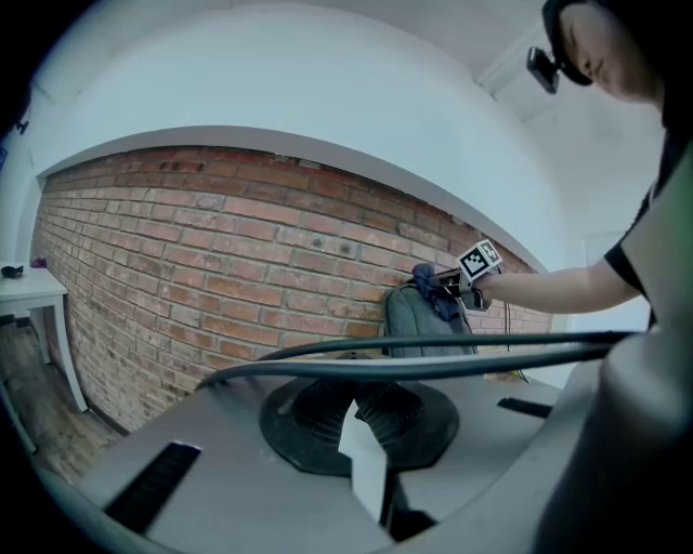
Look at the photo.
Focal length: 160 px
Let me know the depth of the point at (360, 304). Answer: 494 millimeters or so.
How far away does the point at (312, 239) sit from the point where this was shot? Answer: It's roughly 461 millimeters from the lens.
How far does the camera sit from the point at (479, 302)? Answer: About 336 millimeters.
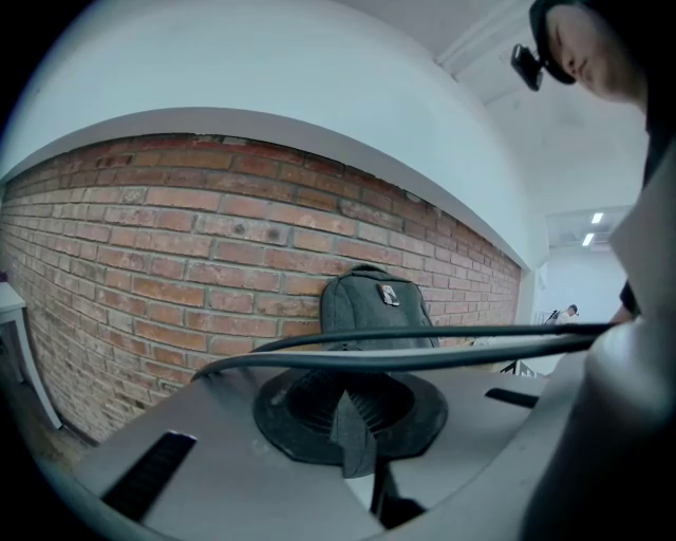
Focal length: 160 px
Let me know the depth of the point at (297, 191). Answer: 395 millimeters or so.
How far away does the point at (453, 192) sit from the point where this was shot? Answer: It's roughly 421 millimeters from the lens.
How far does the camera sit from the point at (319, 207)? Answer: About 418 millimeters.
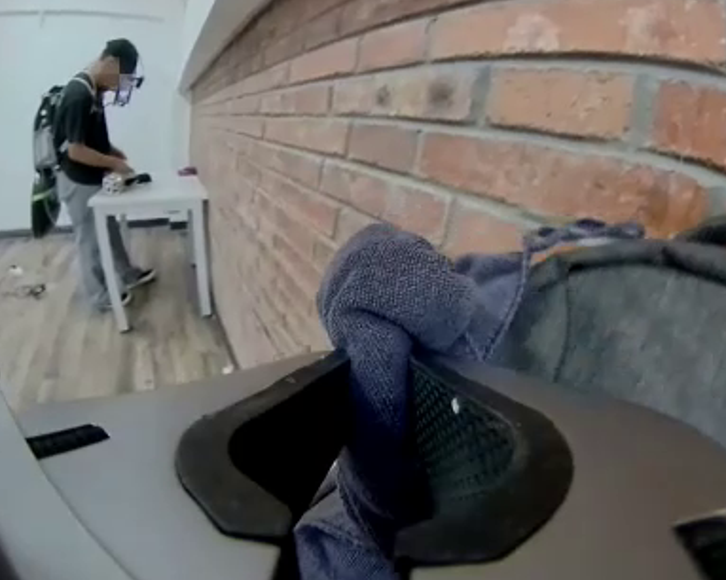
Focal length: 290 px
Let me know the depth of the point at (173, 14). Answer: 1622 millimeters or so.
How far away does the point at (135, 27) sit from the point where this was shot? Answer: It's roughly 1528 millimeters from the lens.
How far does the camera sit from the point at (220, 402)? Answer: About 74 millimeters.
